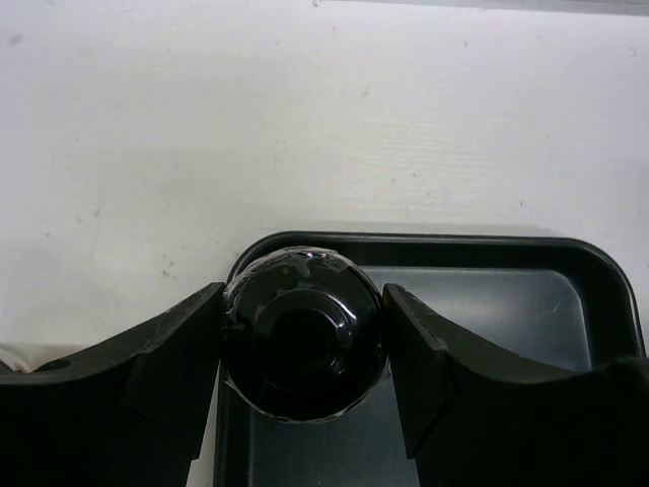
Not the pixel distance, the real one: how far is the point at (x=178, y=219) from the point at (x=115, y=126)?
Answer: 8.0 centimeters
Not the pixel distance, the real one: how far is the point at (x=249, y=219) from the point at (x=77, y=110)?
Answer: 14.1 centimeters
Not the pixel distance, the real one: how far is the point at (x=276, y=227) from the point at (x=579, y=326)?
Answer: 20.3 centimeters
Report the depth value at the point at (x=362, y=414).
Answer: 23.0 centimeters
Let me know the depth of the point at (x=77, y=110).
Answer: 26.4 centimeters
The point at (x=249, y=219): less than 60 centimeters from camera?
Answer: yes
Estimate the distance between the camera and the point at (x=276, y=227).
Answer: 25.3 centimeters
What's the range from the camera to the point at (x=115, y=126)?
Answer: 26.3 centimeters
